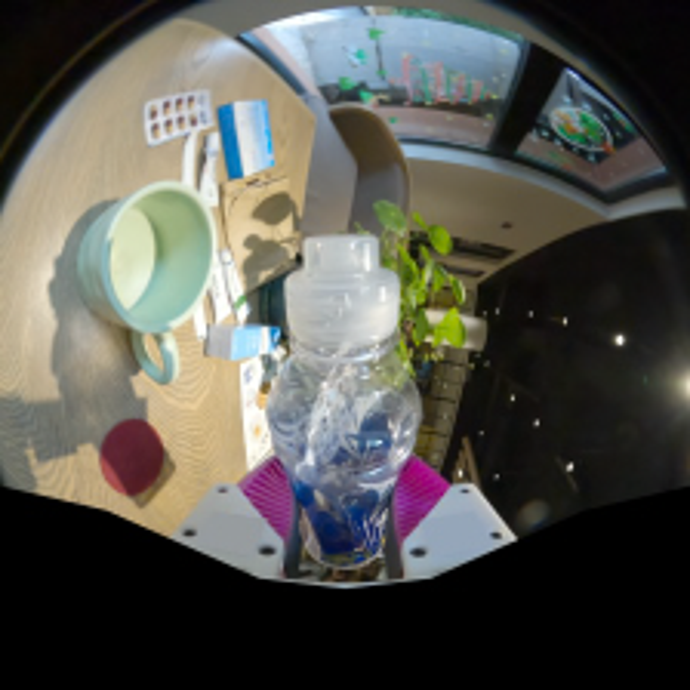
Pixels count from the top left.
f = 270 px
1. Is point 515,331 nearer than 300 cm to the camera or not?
no
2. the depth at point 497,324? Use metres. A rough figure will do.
roughly 4.63 m
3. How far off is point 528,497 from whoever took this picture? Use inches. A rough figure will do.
roughly 101 in
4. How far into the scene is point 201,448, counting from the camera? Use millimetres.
roughly 303 mm
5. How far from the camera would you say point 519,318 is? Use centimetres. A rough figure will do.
roughly 380 cm
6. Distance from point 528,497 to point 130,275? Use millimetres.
roughly 4210 mm
